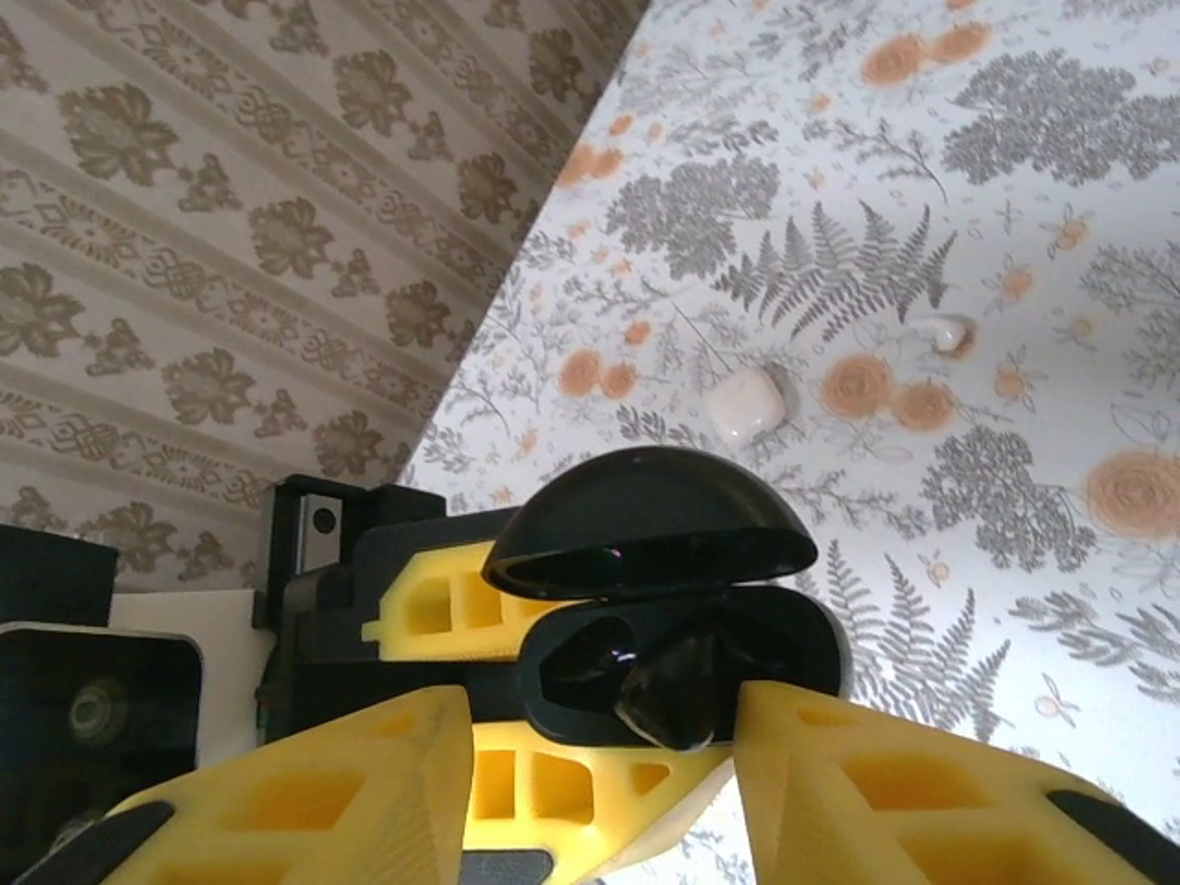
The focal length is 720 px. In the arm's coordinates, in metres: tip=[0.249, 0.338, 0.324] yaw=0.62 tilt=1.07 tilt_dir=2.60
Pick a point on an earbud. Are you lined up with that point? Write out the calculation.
Earbud: at (668, 697)
Spot straight below the gripper: (701, 732)
Gap right in the image ≈ 0.008 m, ignoring height (the point only appears left of the landing spot because of the viewpoint)
Gap up in the image ≈ 0.001 m
Image right, in the arm's axes = (cos(yaw), sin(yaw)) = (cos(0.62), sin(0.62)) = (0.814, 0.581)
Image up, in the arm's axes = (-sin(yaw), cos(yaw)) = (-0.581, 0.814)
Move = gap right * image right + gap up * image up = 0.008 * (0.814, 0.581) + 0.001 * (-0.581, 0.814) = (0.006, 0.005) m
New position = tip + move = (0.249, 0.338) + (0.006, 0.005) = (0.255, 0.343) m
Length of the move = sqrt(0.006^2 + 0.005^2) = 0.008 m
Lined up (within 0.02 m)? 0.008 < 0.02, so yes
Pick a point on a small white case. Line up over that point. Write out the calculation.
Small white case: at (747, 401)
Spot straight below the gripper: (701, 732)
Gap right in the image ≈ -0.088 m, ignoring height (the point only appears right of the landing spot because of the viewpoint)
Gap up in the image ≈ 0.216 m
Image right, in the arm's axes = (cos(yaw), sin(yaw)) = (cos(0.62), sin(0.62)) = (0.814, 0.581)
Image up, in the arm's axes = (-sin(yaw), cos(yaw)) = (-0.581, 0.814)
Move = gap right * image right + gap up * image up = -0.088 * (0.814, 0.581) + 0.216 * (-0.581, 0.814) = (-0.197, 0.125) m
New position = tip + move = (0.249, 0.338) + (-0.197, 0.125) = (0.052, 0.463) m
Length of the move = sqrt((-0.197)^2 + 0.125^2) = 0.233 m
Already lined up (within 0.02 m)? 0.233 >= 0.02, so no
